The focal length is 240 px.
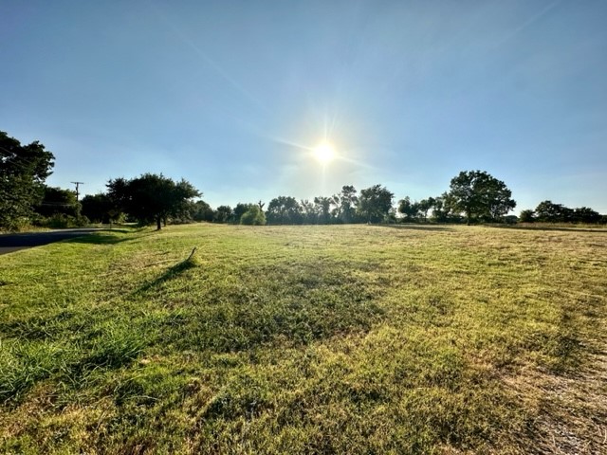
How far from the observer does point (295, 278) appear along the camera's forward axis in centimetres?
709

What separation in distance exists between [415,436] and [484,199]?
163ft

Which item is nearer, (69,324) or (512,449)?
(512,449)

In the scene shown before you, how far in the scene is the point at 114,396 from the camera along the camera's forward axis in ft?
8.88

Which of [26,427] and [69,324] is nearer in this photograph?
[26,427]

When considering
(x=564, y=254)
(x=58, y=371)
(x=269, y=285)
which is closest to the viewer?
(x=58, y=371)

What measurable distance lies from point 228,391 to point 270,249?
8.99 meters

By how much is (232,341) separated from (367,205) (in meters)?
58.5

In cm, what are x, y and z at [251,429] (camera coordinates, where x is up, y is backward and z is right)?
(-193, -231, -49)

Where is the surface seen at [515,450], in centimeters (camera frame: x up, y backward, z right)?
(-194, -211, 184)

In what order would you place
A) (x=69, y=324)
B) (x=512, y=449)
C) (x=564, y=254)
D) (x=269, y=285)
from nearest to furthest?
(x=512, y=449), (x=69, y=324), (x=269, y=285), (x=564, y=254)

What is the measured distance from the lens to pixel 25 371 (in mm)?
3010

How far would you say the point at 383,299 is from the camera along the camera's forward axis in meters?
5.70

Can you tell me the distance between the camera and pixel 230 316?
4809 mm

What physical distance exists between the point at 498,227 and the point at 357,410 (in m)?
37.5

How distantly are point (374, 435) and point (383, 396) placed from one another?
57 cm

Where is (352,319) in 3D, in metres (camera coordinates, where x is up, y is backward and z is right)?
(-1.80, -4.73, 0.95)

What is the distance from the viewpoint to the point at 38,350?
11.4 ft

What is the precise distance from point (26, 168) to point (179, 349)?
3884 centimetres

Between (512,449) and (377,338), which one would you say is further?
(377,338)

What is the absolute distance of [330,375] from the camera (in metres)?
3.11

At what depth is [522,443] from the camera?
218 centimetres

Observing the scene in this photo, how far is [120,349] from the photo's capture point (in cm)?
353
